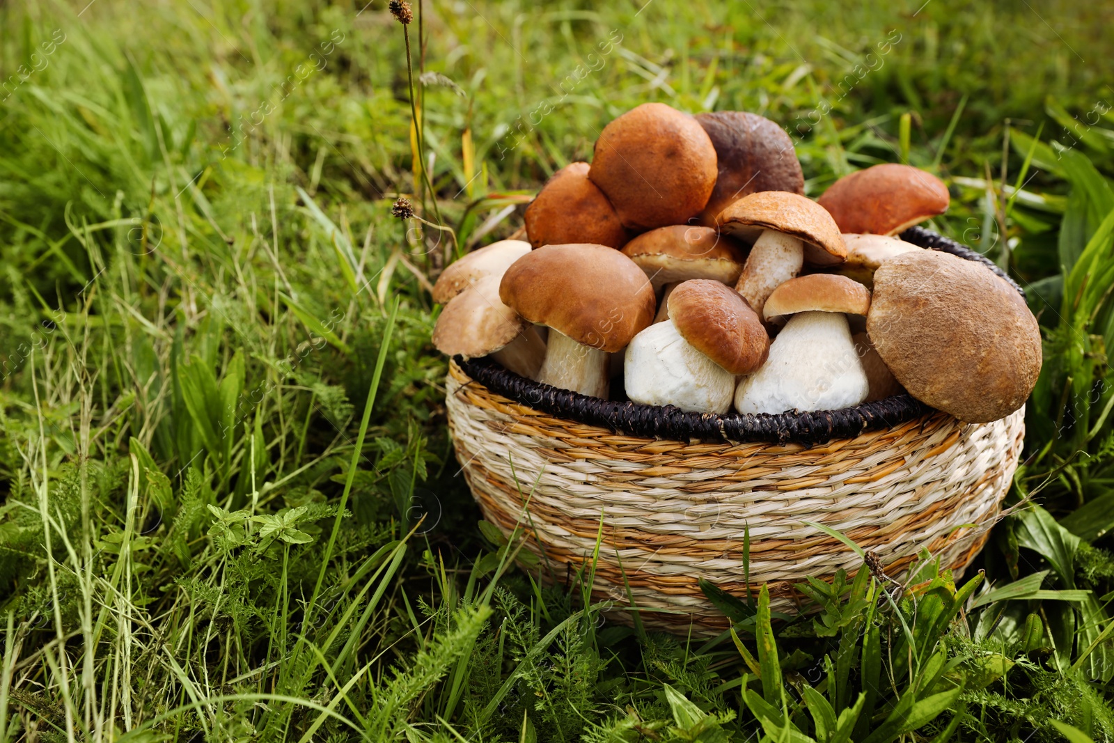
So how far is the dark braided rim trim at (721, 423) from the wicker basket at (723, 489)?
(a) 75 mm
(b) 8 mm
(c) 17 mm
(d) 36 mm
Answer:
(d)
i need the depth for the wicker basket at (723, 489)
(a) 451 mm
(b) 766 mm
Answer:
(a)
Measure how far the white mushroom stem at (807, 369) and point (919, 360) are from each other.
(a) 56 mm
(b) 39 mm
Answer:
(a)
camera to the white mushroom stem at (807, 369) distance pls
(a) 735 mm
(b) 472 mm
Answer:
(b)
